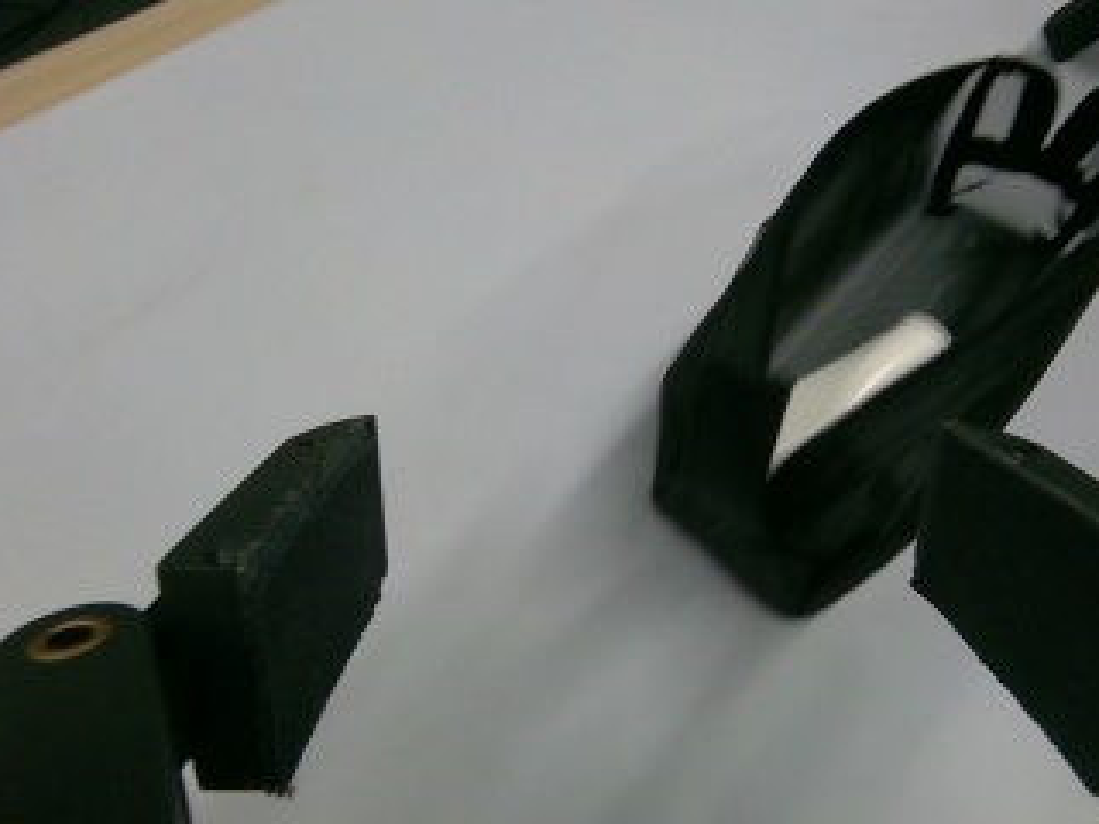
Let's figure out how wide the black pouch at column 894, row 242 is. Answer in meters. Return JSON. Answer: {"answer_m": 0.075}
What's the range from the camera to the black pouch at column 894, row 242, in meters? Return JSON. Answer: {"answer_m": 0.297}
